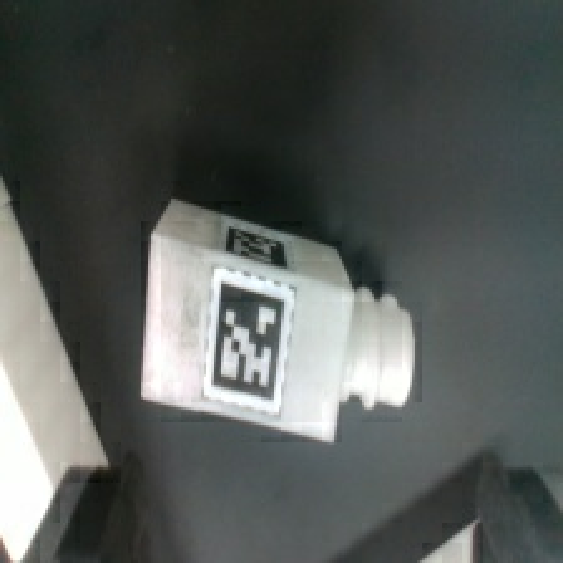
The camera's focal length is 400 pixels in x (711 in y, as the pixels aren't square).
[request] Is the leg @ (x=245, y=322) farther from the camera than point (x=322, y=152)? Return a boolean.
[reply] false
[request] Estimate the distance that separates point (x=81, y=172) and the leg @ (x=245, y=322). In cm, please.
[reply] 6.6 cm
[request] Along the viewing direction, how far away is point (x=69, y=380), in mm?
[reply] 143 mm
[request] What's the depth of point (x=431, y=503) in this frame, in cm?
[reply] 17.2 cm
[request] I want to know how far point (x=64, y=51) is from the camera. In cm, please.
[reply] 13.0 cm
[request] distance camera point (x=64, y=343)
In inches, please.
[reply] 5.7 in
